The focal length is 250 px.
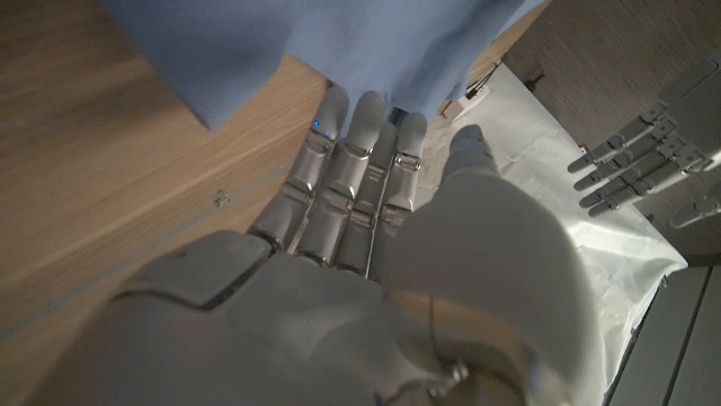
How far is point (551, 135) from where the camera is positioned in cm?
84.2

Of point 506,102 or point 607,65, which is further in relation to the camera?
point 607,65

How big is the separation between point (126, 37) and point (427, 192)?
64.1cm

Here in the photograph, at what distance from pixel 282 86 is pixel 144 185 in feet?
0.459

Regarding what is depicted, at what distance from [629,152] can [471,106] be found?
0.549 m

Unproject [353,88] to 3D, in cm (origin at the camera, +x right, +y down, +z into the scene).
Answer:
(-1.3, -12.4, 27.2)

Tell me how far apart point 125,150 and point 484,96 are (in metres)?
0.963

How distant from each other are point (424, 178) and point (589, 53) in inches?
62.56

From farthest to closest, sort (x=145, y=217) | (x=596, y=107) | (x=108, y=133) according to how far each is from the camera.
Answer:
(x=596, y=107) → (x=145, y=217) → (x=108, y=133)

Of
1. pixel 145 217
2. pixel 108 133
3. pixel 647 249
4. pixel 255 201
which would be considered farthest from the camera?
pixel 647 249

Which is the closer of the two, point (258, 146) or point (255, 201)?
point (258, 146)

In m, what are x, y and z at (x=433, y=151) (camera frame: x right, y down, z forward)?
(0.206, -0.168, 0.760)

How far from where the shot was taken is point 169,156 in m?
0.202

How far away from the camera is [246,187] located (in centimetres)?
33.8

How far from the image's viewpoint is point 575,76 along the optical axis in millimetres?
1582

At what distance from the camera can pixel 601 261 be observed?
0.745 metres

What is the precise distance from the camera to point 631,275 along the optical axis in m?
0.753

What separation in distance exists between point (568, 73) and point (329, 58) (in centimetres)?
204.1

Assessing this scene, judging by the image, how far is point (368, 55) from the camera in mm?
243

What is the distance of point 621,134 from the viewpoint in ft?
1.029

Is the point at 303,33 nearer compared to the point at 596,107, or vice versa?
the point at 303,33

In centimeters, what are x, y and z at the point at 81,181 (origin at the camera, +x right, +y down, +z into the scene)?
(-19.2, -1.9, 17.0)

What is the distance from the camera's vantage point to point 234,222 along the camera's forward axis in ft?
1.337
